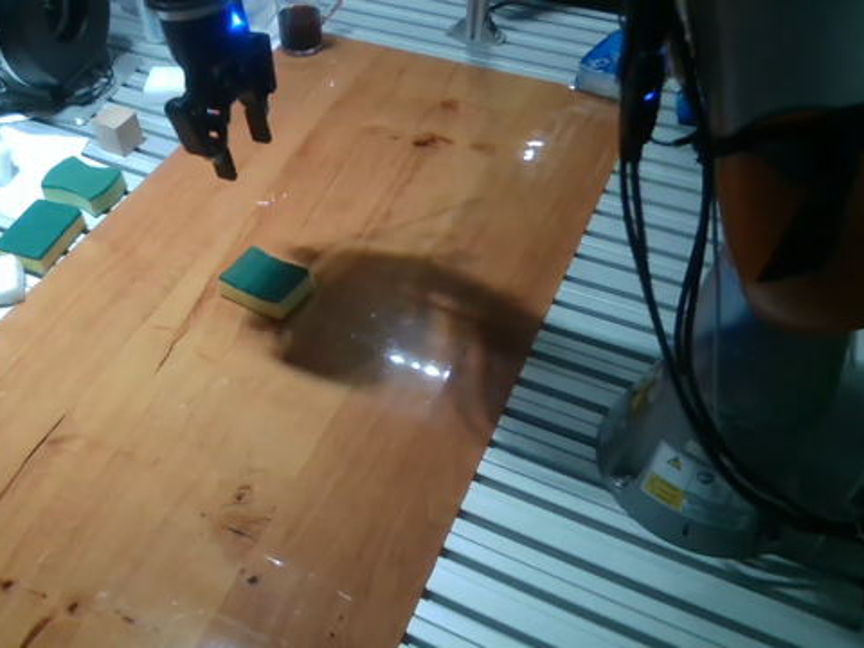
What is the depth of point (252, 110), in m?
0.837
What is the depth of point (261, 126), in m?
0.848
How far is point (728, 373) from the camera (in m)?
0.660
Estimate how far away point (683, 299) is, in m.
0.708
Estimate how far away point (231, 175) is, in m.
0.813
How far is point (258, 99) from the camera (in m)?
0.817
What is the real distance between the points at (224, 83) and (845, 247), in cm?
51.9
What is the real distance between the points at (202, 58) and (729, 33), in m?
0.433
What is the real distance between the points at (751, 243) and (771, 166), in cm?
4.9
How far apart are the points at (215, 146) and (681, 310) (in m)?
0.445
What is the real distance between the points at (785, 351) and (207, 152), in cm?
50.8
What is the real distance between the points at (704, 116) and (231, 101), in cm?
43.6
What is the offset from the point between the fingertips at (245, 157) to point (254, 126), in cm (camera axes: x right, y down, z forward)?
0.8, -3.4, 1.0
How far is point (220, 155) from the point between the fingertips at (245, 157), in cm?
5.0
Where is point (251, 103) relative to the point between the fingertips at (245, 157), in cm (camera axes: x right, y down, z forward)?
0.7, -5.2, -0.9
